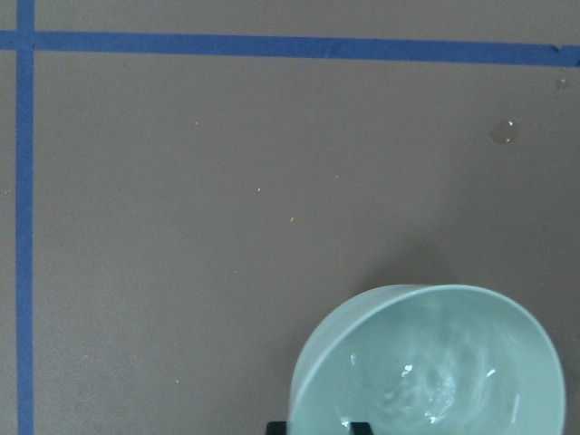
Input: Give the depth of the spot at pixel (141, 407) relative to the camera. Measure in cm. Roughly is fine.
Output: The spot at pixel (141, 407) sits 24 centimetres from the camera.
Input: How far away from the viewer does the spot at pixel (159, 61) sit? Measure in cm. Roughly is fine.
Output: The z-distance from the camera to the spot at pixel (159, 61) is 22 centimetres.
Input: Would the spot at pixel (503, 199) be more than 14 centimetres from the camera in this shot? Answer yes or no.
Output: yes
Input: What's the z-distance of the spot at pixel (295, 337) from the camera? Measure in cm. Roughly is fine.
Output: Relative to the camera, the spot at pixel (295, 337) sits at a depth of 23 centimetres.
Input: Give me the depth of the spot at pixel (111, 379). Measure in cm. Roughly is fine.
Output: The z-distance from the camera to the spot at pixel (111, 379) is 24 centimetres.
